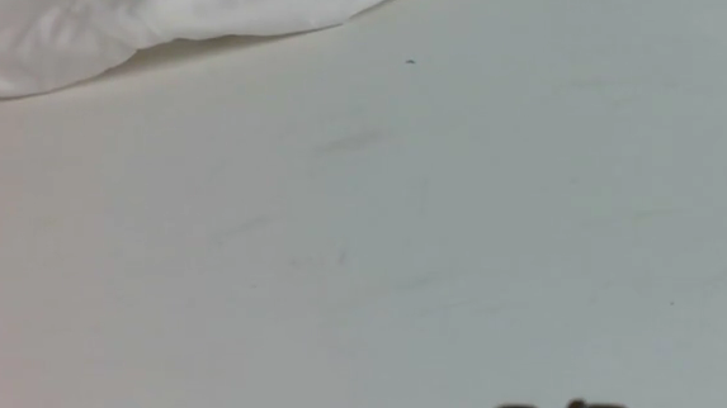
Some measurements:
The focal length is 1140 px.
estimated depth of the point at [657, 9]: 424 mm
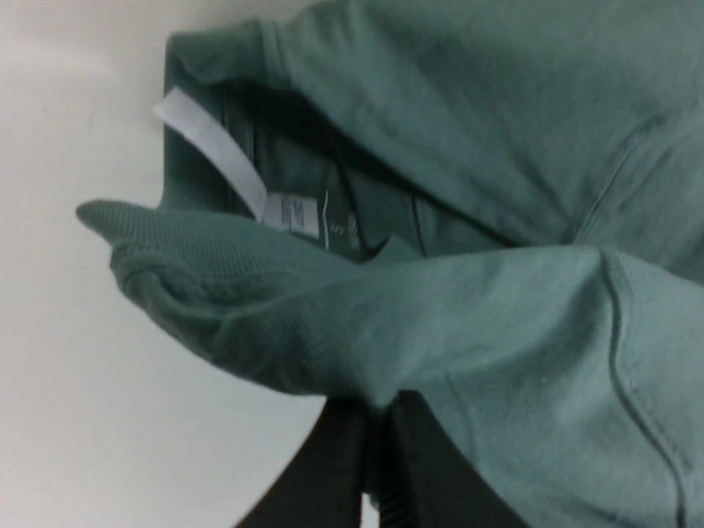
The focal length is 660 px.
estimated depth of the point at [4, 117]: 224 mm
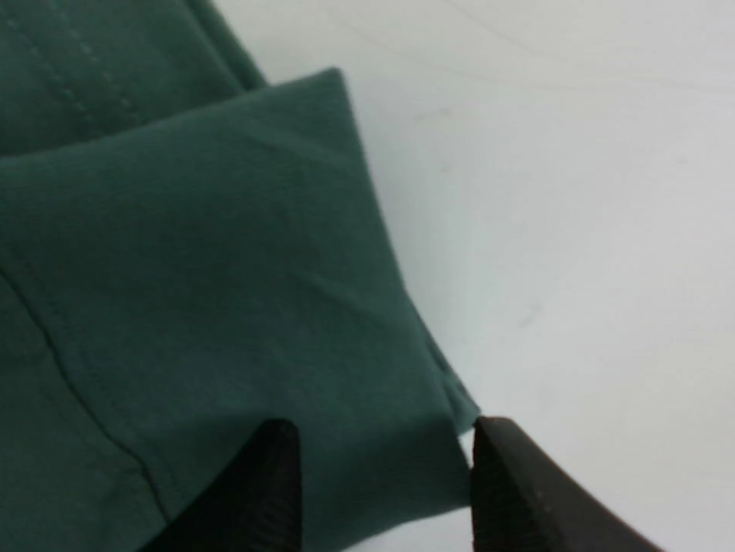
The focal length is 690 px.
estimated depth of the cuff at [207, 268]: 107 mm
